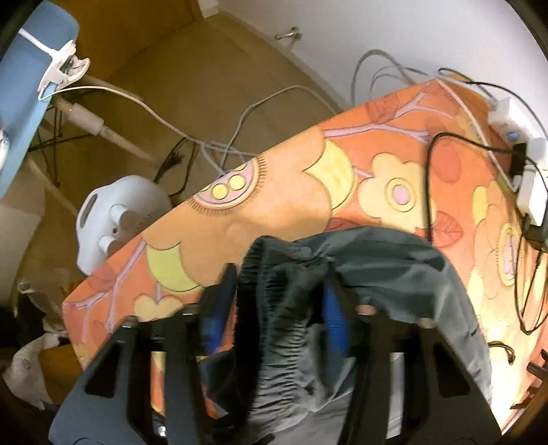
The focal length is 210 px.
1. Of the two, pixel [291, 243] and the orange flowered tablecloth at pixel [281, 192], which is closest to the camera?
pixel [291, 243]
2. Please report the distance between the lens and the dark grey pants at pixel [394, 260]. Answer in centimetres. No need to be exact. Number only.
12
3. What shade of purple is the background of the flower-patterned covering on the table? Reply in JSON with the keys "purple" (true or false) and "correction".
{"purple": false, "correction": "The background of the flower-patterned covering is orange, not purple."}
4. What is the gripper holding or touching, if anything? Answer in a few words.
Dark grey-green fabric
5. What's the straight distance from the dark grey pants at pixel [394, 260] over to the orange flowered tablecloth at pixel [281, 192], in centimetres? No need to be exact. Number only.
9
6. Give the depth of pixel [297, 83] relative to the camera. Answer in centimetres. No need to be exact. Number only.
58
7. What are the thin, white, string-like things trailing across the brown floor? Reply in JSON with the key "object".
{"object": "cables"}
